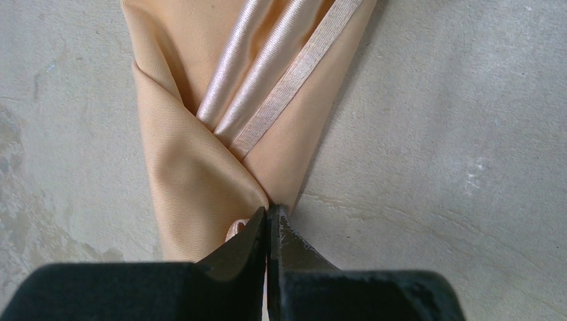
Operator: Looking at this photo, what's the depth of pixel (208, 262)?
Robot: 7.9 cm.
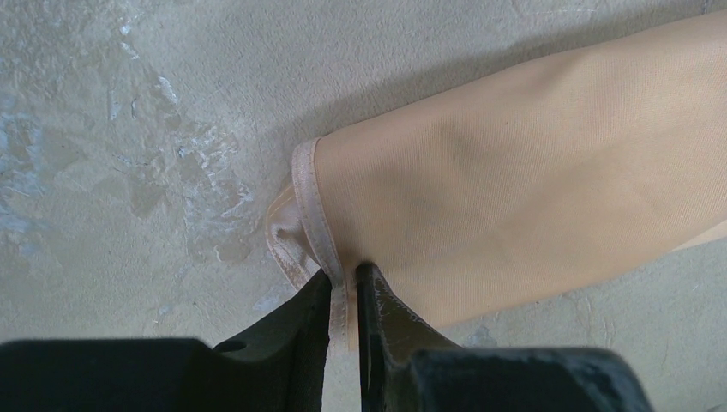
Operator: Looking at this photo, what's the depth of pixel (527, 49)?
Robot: 12.4 cm.
